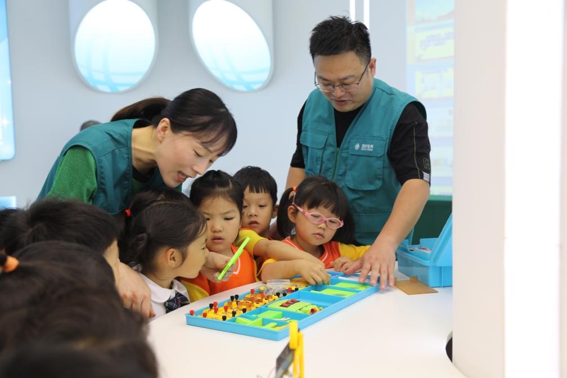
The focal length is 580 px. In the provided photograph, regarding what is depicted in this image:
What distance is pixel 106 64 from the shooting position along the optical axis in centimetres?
390

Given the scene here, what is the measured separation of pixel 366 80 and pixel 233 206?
610 mm

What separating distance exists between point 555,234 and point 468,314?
0.22 meters

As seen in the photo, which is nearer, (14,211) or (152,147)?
(14,211)

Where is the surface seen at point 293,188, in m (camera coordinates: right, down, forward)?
(0.04, 0.00, 2.09)

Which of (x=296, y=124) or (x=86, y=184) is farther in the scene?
(x=296, y=124)

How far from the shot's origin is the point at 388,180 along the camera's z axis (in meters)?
2.02

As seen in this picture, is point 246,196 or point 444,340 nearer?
point 444,340

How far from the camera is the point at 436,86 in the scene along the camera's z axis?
3725 mm

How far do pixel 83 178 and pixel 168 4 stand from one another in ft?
9.82

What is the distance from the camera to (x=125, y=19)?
3.87 meters

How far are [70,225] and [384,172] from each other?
1207 millimetres

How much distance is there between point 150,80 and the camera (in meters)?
4.12

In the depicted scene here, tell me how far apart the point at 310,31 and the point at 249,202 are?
206 cm

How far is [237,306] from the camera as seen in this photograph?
130 cm

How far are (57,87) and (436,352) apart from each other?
3.48m

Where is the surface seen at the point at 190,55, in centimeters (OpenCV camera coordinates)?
(-67, -97, 418)

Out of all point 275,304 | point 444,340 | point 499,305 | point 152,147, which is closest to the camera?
point 499,305

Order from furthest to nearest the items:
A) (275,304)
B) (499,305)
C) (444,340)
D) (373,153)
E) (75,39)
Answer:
(75,39), (373,153), (275,304), (444,340), (499,305)

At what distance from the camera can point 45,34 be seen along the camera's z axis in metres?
3.82

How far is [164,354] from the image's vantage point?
106cm

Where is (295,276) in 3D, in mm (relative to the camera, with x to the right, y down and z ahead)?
(35, 252, 1656)

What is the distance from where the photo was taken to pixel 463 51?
95 cm
